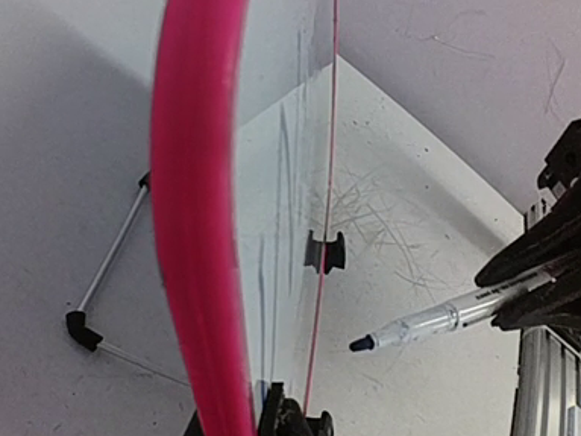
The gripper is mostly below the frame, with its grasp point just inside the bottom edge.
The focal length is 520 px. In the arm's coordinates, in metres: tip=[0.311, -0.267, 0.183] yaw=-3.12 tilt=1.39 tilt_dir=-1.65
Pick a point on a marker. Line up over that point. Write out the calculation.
Marker: pixel (474, 307)
Going straight down, the gripper lands: below the image
Error right in the image: about 0.072 m
Error up in the image: about 0.042 m
Image right, in the arm's axes = (cos(yaw), sin(yaw)) = (cos(-3.12), sin(-3.12)) = (-1.000, -0.022)
Image up, in the arm's axes = (-sin(yaw), cos(yaw)) = (0.022, -1.000)
Move = error right * image right + error up * image up = 0.072 * (-1.000, -0.022) + 0.042 * (0.022, -1.000) = (-0.071, -0.044) m
New position = tip + move = (0.311, -0.267) + (-0.071, -0.044) = (0.240, -0.311) m
Distance to move = sqrt((-0.071)^2 + (-0.044)^2) = 0.084 m
Lined up before moving (within 0.02 m)? 0.084 >= 0.02, so no
